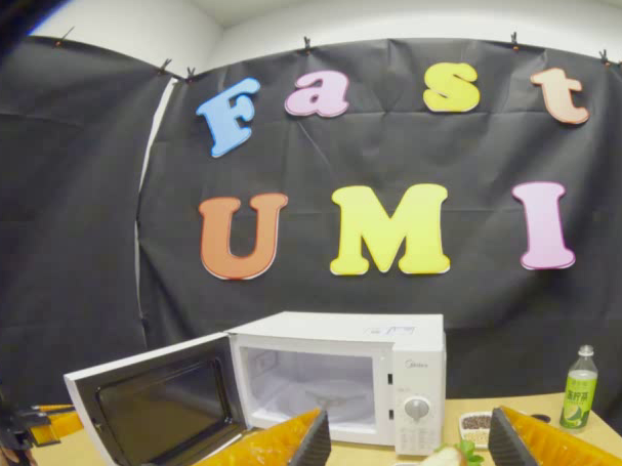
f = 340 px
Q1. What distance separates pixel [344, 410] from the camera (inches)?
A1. 23.5

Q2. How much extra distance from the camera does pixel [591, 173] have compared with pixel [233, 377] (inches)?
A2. 5.3

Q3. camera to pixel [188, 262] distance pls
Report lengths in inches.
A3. 44.6

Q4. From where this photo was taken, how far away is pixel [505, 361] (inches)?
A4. 29.4

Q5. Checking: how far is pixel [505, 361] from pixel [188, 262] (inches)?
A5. 43.6

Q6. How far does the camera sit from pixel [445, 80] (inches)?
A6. 39.2

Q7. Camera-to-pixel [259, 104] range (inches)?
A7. 46.4

